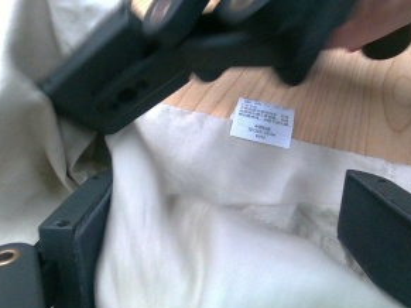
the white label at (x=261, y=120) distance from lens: 15 cm.
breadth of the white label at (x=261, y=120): 3 cm.
